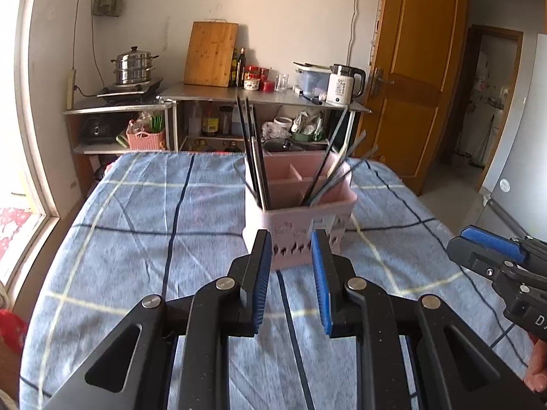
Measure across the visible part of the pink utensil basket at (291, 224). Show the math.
Physical span ≈ 17.2 cm
Opposite edges: (296, 153), (302, 264)
Apparent span = √((302 − 296)² + (264 − 153)²) = 111 px
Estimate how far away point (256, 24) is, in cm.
141.8
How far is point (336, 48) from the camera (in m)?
1.601
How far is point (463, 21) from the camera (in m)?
1.264
